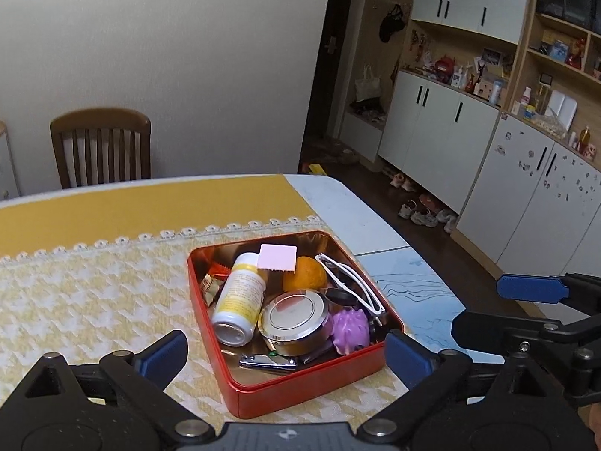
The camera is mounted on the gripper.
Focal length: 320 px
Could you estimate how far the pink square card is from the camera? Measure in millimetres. 359
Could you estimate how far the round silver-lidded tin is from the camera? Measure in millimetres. 314
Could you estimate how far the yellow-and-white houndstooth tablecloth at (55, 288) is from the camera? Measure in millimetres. 343
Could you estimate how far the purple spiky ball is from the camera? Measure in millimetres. 311
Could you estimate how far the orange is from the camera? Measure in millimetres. 358
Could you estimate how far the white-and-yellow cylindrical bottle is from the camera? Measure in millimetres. 317
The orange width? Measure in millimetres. 48
